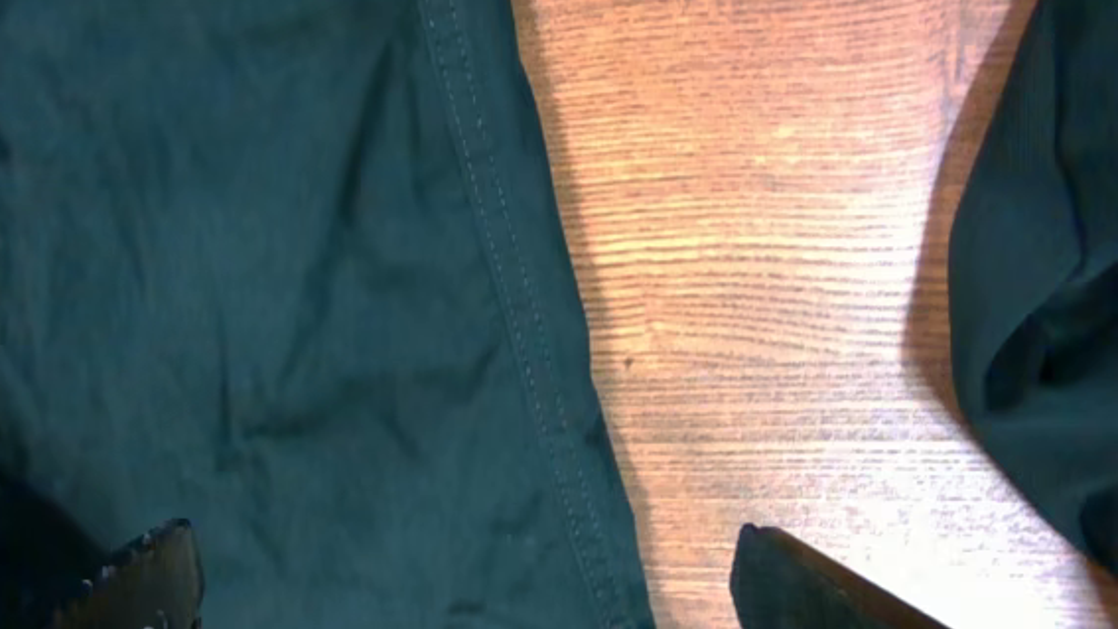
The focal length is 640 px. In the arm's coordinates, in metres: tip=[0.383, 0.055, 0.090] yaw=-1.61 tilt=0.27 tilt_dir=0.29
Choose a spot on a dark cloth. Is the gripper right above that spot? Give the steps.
Dark cloth: pixel (1032, 280)
Spot straight below the gripper: (512, 380)
Gap right in the picture ~ 0.129 m
Gap up in the picture ~ 0.034 m
Picture right, in the arm's axes = (cos(yaw), sin(yaw)) = (cos(-1.61), sin(-1.61)) = (-0.039, -0.999)
Picture up, in the arm's axes = (-sin(yaw), cos(yaw)) = (0.999, -0.039)
Move = gap right * picture right + gap up * picture up = 0.129 * (-0.039, -0.999) + 0.034 * (0.999, -0.039) = (0.029, -0.130) m
Target = tip + move = (0.383, 0.055) + (0.029, -0.130) = (0.412, -0.075) m
Distance to move = sqrt(0.029**2 + (-0.130)**2) = 0.133 m
Lined up (within 0.02 m)? 0.133 >= 0.02, so no
